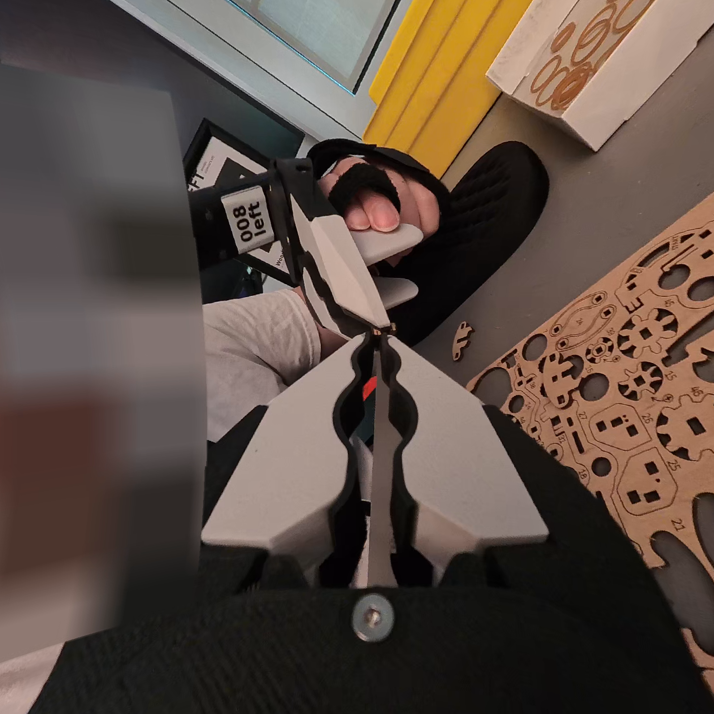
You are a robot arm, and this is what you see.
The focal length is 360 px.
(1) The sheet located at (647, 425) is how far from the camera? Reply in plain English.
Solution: In camera coordinates, the sheet located at (647, 425) has a depth of 126 millimeters.
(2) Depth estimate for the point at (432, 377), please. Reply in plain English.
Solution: From where the picture was taken, the point at (432, 377) is about 105 millimeters away.
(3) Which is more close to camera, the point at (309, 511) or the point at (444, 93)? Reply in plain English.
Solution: Out of the point at (309, 511) and the point at (444, 93), closest to the camera is the point at (309, 511).
